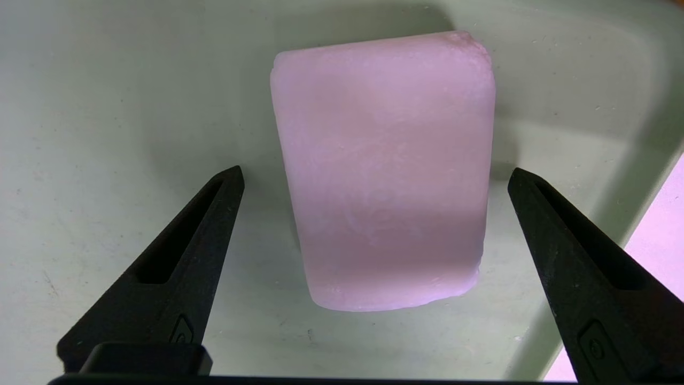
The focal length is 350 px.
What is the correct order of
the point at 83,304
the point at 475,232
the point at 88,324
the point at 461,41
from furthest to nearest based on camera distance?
the point at 83,304
the point at 475,232
the point at 461,41
the point at 88,324

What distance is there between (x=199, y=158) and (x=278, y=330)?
8.6 centimetres

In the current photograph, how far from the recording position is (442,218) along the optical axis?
0.10 metres

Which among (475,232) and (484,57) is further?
(475,232)

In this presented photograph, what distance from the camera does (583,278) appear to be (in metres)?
0.08

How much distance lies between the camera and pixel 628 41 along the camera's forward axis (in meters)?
0.11

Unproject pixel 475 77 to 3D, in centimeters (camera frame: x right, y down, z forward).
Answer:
(3.2, -2.8, 8.4)

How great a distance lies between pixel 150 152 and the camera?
4.79 inches

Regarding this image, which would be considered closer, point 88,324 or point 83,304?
point 88,324

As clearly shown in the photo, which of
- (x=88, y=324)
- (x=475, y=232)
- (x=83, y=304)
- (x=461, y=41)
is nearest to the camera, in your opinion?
(x=88, y=324)

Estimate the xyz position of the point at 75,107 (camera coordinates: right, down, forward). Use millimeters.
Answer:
(-90, -29, 114)

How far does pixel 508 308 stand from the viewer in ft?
0.51

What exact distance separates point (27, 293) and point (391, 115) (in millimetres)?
170

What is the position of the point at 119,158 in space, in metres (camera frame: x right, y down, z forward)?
(-0.080, -0.013, 0.122)

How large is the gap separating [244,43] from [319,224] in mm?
61

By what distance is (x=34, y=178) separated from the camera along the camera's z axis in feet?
0.41

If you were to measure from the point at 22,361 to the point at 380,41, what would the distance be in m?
0.21

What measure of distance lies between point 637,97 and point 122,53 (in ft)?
0.56

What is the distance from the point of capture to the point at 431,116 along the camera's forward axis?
0.09 m

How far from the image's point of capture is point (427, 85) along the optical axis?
8.5 centimetres

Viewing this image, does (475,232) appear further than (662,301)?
Yes

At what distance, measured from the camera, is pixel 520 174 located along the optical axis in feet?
0.39

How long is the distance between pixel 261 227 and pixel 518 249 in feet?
0.34
